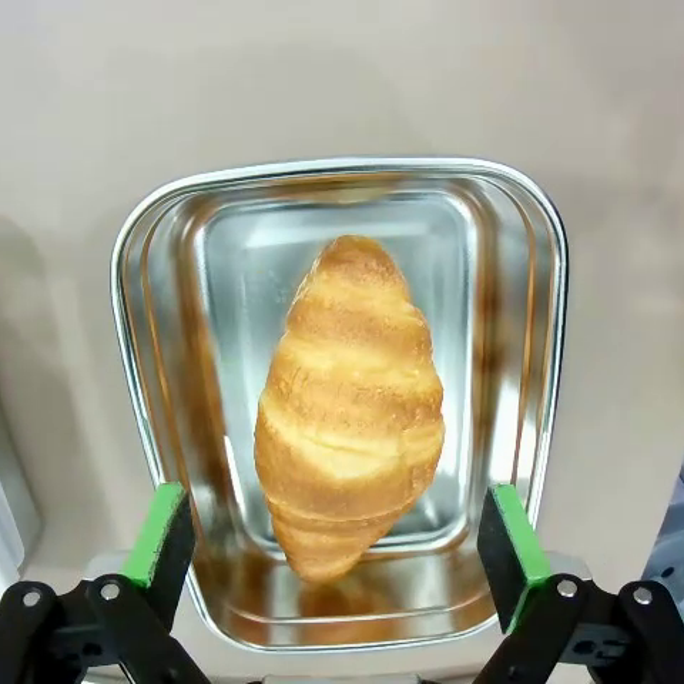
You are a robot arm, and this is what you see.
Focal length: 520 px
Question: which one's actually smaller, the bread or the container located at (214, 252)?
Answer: the bread

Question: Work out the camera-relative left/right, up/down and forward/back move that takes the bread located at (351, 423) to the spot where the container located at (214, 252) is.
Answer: 5.0 cm to the left, 5.9 cm up and 2.6 cm forward

